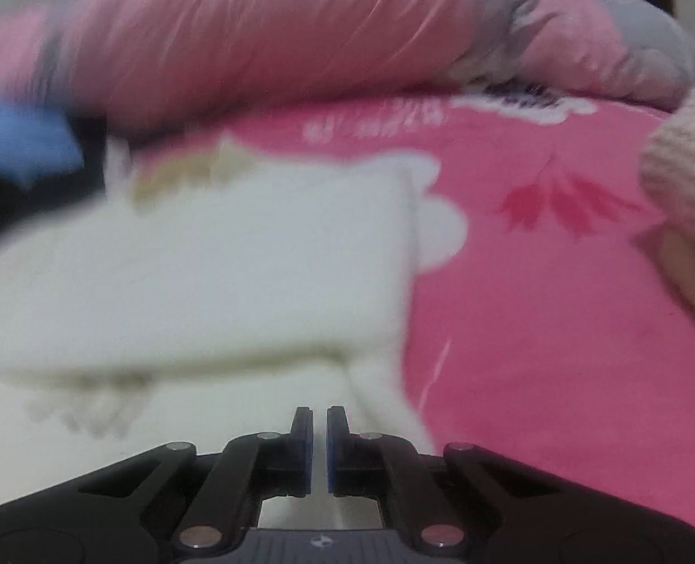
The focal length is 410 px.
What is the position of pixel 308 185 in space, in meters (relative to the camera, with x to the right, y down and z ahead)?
(-0.029, -0.074, 0.310)

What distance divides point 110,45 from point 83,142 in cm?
14.9

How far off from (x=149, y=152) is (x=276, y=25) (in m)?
0.25

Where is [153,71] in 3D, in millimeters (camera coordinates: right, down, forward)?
(-253, -290, 463)

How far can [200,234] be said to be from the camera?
11.11 inches

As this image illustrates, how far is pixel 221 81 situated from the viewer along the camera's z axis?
499 mm

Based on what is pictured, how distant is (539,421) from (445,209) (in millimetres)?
189

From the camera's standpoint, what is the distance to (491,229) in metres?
0.28

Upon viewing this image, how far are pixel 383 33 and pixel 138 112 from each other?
361 millimetres

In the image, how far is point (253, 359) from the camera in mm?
196

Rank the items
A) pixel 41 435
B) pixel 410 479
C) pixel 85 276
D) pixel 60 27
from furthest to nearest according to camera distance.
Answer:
pixel 60 27
pixel 85 276
pixel 41 435
pixel 410 479

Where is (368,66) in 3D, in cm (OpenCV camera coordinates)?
(3.0, -28.4, 49.5)

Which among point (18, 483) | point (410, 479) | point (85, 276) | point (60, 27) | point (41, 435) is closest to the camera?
point (410, 479)

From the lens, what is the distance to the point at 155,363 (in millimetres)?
200

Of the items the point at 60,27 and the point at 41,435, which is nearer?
the point at 41,435

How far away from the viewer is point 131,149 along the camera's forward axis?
0.55m

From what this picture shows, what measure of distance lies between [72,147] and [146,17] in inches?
8.23

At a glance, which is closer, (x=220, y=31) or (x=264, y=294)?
(x=264, y=294)

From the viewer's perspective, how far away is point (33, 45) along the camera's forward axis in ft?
1.36

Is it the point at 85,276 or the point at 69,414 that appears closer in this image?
the point at 69,414

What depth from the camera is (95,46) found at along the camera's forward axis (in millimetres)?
420

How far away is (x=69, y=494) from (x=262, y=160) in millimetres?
350

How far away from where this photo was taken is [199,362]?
0.648 feet
